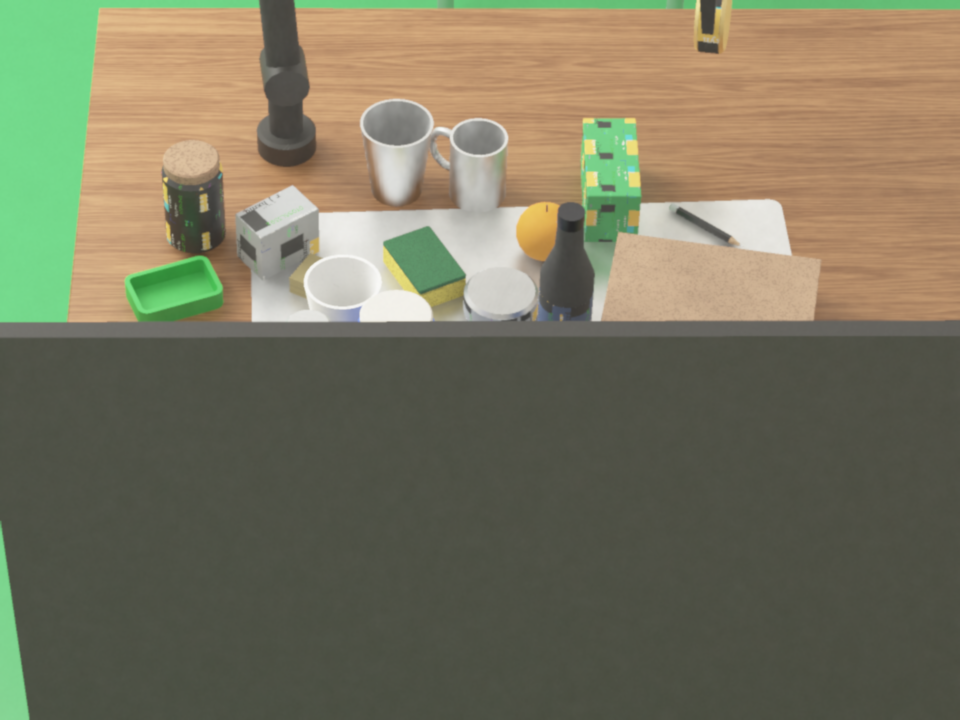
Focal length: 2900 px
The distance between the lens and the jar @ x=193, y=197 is 3.3m.
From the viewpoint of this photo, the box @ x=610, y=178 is 3.4m away.
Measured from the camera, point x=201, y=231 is 3.4m away.
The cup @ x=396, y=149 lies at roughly 3.4m from the camera.
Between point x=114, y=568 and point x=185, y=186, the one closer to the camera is point x=114, y=568.
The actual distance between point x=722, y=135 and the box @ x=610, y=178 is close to 0.2m.
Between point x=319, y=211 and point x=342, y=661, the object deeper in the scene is point x=319, y=211.
